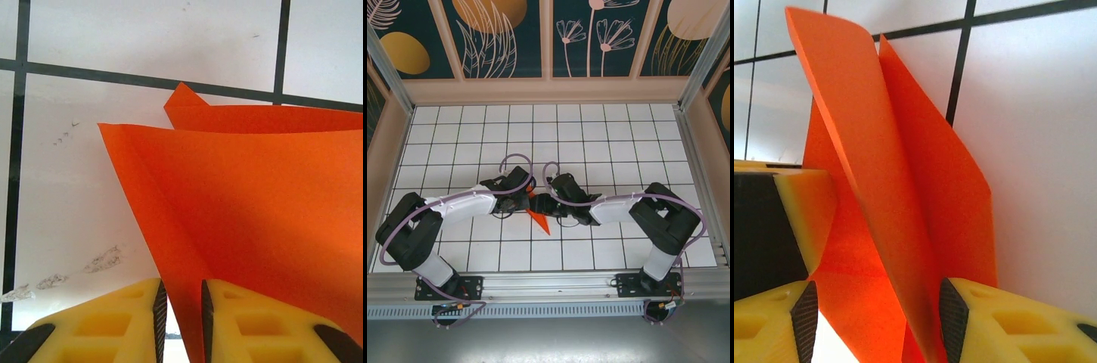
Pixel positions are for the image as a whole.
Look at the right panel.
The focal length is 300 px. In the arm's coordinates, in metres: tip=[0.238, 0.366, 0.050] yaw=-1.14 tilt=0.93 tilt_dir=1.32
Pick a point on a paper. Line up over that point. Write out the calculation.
Paper: at (881, 189)
Spot straight below the gripper: (938, 277)
Offset right in the picture ~ -0.002 m
Offset up in the picture ~ 0.034 m
Picture right, in the arm's axes = (cos(yaw), sin(yaw)) = (cos(-1.14), sin(-1.14)) = (0.418, -0.909)
Picture up, in the arm's axes = (-sin(yaw), cos(yaw)) = (0.909, 0.418)
Move = offset right * picture right + offset up * picture up = -0.002 * (0.418, -0.909) + 0.034 * (0.909, 0.418) = (0.030, 0.016) m
New position = tip + move = (0.238, 0.366) + (0.030, 0.016) = (0.268, 0.382) m
Distance to move = sqrt(0.030**2 + 0.016**2) = 0.034 m
Already lined up (within 0.02 m)? 0.034 >= 0.02, so no
